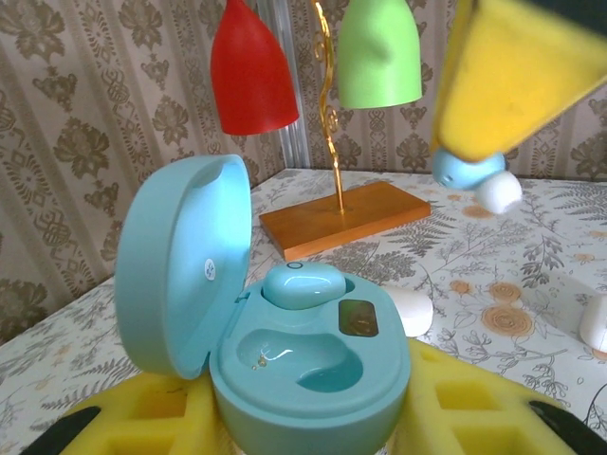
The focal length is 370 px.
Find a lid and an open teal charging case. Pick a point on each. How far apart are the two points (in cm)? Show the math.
Lid: pixel (181, 266), depth: about 7.1 cm
Open teal charging case: pixel (313, 371), depth: about 7.2 cm
Offset in the image plane: about 3.3 cm
Depth offset = 7.2 - 7.1 = 0.1 cm
Distance = sqrt(offset in the image plane^2 + depth offset^2) = sqrt(3.3^2 + 0.1^2) = 3.3 cm
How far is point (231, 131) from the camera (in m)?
0.363
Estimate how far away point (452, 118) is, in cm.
9.8
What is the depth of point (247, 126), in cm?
35.5
